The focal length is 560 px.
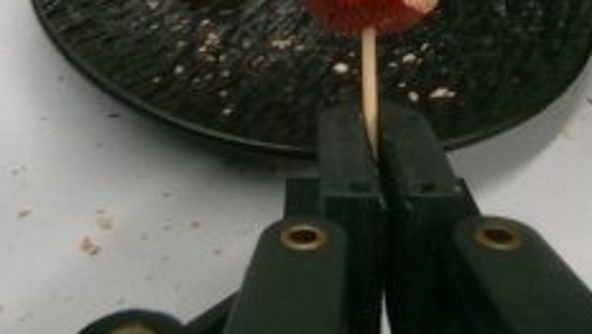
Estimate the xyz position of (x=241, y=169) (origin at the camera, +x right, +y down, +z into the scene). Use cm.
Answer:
(-1.6, 0.0, 16.9)

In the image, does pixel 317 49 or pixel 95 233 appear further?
pixel 317 49

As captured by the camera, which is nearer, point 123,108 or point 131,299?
point 131,299

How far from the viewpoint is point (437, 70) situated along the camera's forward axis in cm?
18.0

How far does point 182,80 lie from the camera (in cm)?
16.5

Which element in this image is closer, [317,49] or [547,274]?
[547,274]

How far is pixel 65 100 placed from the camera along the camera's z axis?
0.180 m

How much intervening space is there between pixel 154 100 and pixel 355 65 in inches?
2.66

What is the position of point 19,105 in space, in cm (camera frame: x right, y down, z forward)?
(-8.8, -2.0, 17.8)

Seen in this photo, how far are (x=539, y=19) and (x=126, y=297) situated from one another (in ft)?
0.538

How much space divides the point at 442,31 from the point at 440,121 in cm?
5.2

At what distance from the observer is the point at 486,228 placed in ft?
0.221

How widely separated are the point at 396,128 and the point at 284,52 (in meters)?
0.103

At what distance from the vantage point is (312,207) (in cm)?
8.1

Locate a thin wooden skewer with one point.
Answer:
(366, 72)

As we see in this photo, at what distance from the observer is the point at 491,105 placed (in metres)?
0.163

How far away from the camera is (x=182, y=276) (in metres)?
0.149

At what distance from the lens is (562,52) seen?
0.178 meters
